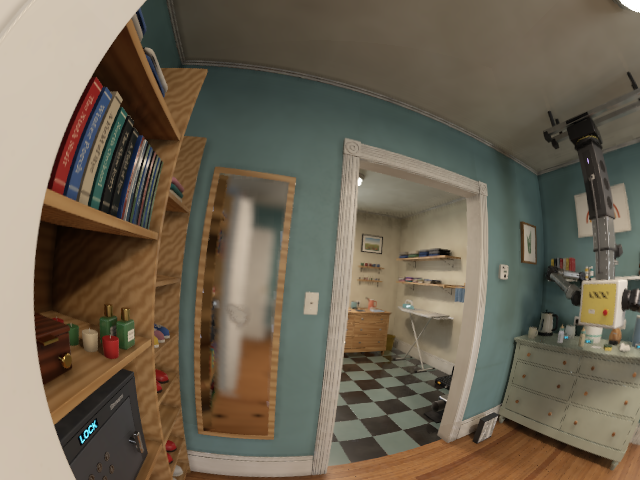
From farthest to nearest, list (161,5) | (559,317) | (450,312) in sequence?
(450,312)
(559,317)
(161,5)

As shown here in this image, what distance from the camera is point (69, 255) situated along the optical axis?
0.511 m

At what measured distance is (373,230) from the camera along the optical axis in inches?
188.84

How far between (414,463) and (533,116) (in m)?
2.706

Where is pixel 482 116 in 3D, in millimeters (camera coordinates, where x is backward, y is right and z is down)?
(-1500, 1237, -940)

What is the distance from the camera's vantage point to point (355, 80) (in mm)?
1428

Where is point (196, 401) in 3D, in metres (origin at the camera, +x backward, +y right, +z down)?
(-1.053, -0.658, 0.861)

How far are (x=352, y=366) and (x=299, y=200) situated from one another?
9.837 feet

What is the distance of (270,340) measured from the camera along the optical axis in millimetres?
1196

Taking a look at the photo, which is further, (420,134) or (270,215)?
(420,134)

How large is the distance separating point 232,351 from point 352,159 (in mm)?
1236

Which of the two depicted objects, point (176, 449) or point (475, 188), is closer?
point (176, 449)

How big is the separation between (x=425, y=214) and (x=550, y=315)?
2872 millimetres

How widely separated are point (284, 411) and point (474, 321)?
1439 millimetres

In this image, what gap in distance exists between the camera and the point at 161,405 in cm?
96.5

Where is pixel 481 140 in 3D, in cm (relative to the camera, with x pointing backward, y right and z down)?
(-178.6, 140.6, -86.6)

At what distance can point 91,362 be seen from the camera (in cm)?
32.1

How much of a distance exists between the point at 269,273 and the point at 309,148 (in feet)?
2.373

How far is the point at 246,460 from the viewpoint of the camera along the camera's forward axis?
107.4 cm

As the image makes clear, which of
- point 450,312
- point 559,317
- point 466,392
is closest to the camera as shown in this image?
point 466,392

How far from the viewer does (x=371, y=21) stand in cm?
93.2

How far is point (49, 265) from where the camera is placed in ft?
1.534
